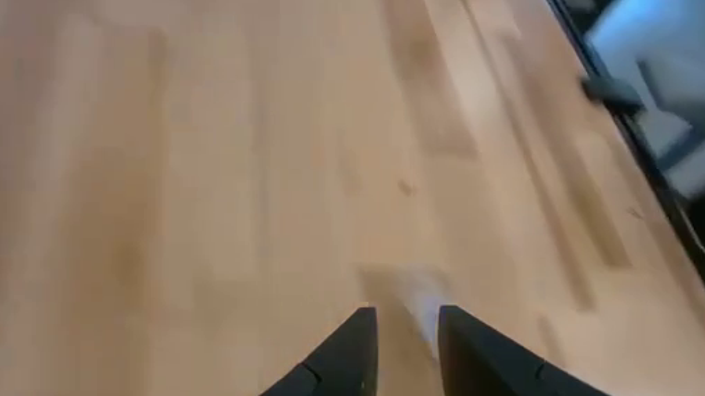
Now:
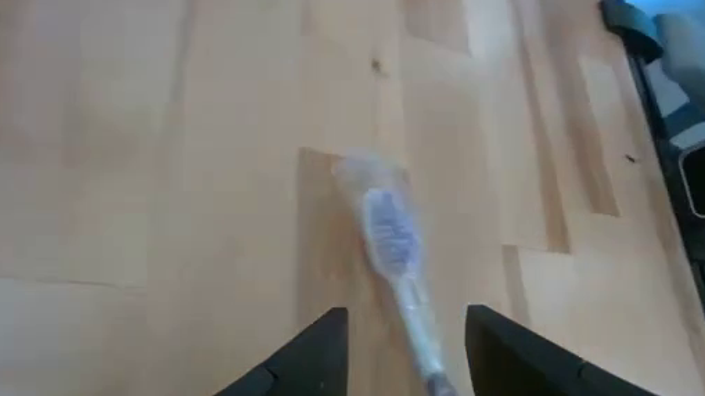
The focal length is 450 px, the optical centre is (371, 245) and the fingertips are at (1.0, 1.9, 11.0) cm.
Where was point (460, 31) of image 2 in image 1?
[465, 137]
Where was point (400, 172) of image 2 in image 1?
[440, 270]
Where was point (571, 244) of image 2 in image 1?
[595, 299]
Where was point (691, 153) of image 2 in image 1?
[693, 201]
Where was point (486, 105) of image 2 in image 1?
[498, 195]
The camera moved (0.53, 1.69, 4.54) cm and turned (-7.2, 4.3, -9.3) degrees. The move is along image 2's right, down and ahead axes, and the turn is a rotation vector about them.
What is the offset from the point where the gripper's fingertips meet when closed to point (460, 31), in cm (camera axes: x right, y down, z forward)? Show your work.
Match in image 1: (465, 137)
Lens distortion: small
Corrected for the turn = (465, 137) rotated by (7.2, -4.3, 9.3) degrees = (454, 92)
Disparity in y = 92 - 31 = 61 px
Pixels from centre = 92 - 245 = -153 px
Depth = (focal length · move down - pixels from centre · move ahead) / disparity = (450 · 1.69 - (-153) · 4.54) / 61 = (760.5 - (-694.62)) / 61 = 1455.12 / 61 = 23.9 cm
Right of the camera ≈ 4.8 cm
Down from the camera ≈ -11.5 cm
From the fingertips = (right, down, depth) - fingertips = (4.8, -11.5, 23.9) - (1.0, 1.9, 11.0) = (3.8, -13.4, 12.9) cm
Would the fingertips close on that exact spot? no
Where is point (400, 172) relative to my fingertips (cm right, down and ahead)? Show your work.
Match in image 1: (440, 270)
Lens distortion: small
Corrected for the turn = (440, 270) rotated by (7.2, -4.3, 9.3) degrees = (406, 222)
Disparity in y = 222 - 172 = 50 px
Pixels from centre = 222 - 245 = -23 px
Depth = (focal length · move down - pixels from centre · move ahead) / disparity = (450 · 1.69 - (-23) · 4.54) / 50 = (760.5 - (-104.42)) / 50 = 864.92 / 50 = 17.3 cm
Right of the camera = (x - centre x) · depth / focal length = (400 - 371) · 17.3 / 450 = 1.1 cm
Down from the camera = (y - centre y) · depth / focal length = (172 - 245) · 17.3 / 450 = -2.8 cm
From the fingertips = (right, down, depth) - fingertips = (1.1, -2.8, 17.3) - (1.0, 1.9, 11.0) = (0.1, -4.7, 6.3) cm
Would the fingertips close on that exact spot? no
